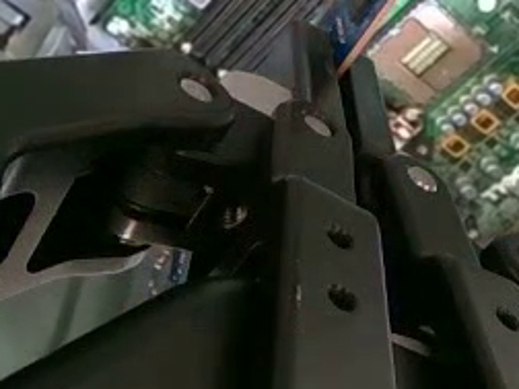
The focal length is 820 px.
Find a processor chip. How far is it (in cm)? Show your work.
Location: (427, 50)
Endpoints: (394, 86), (457, 23)
Size in pixels = √((457 − 394)² + (86 − 23)²) = 89 px
True size ≈ 4.0 cm
Distance = focal length × true size ÷ size in pixels = 820 × 4.0 ÷ 89 = 36.9 cm
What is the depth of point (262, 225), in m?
0.096
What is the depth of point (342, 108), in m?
0.134
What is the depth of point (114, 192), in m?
0.107
